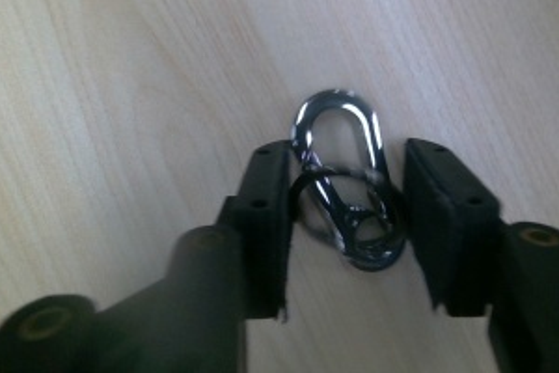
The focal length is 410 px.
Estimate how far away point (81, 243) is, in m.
0.117
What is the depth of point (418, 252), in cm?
8.7
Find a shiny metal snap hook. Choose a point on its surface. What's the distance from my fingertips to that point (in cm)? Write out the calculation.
Where the fingertips would meet: pixel (344, 172), depth ≈ 11.2 cm
Shiny metal snap hook: pixel (371, 254), depth ≈ 10.7 cm
Forward = object depth - fingertip depth = 10.7 - 11.2 = -0.5 cm
Right of the fingertips ≈ 0.7 cm
Down from the fingertips ≈ 2.1 cm
Straight-line distance = sqrt(forward^2 + right^2 + down^2) = sqrt((-0.5)^2 + 0.7^2 + 2.1^2) = 2.3 cm
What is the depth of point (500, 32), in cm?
10.8
